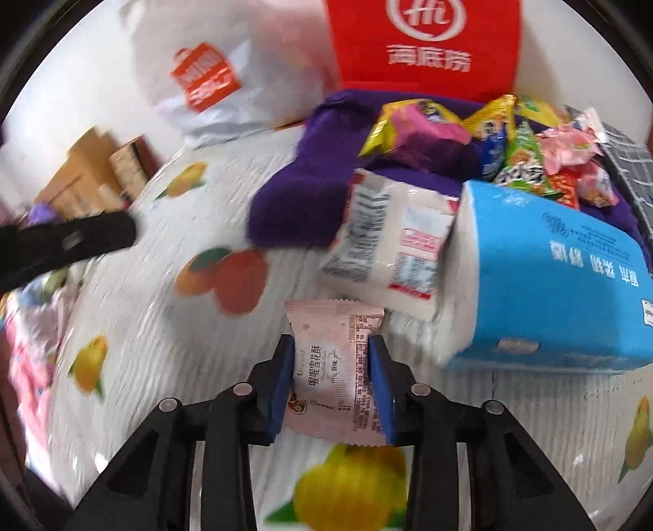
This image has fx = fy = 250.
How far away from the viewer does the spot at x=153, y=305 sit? About 16.8 cm.
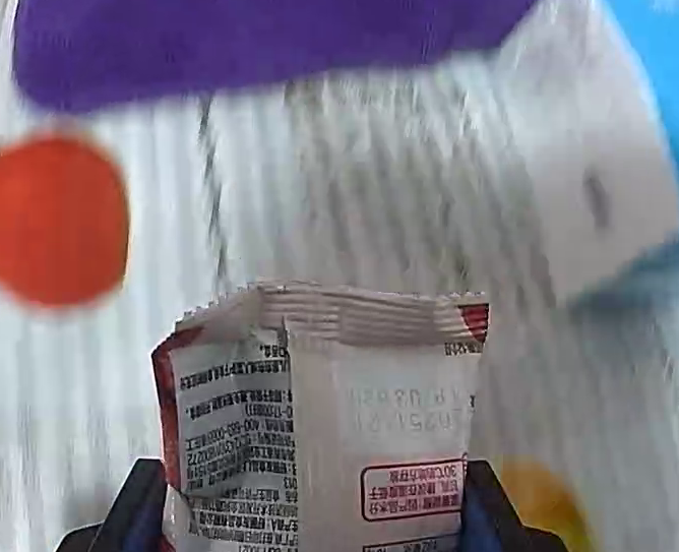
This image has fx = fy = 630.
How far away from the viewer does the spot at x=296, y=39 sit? About 16.0 cm.
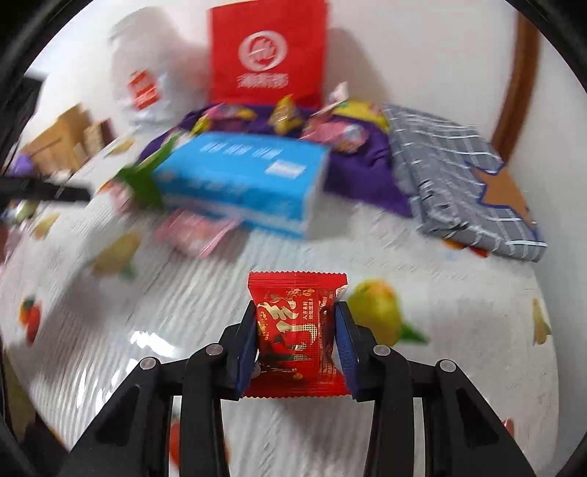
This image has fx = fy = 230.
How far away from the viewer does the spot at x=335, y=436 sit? About 10.2 cm.
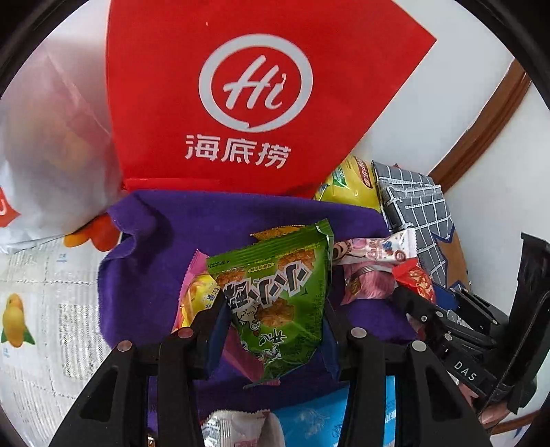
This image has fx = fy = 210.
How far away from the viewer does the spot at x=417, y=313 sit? About 13.1 cm.
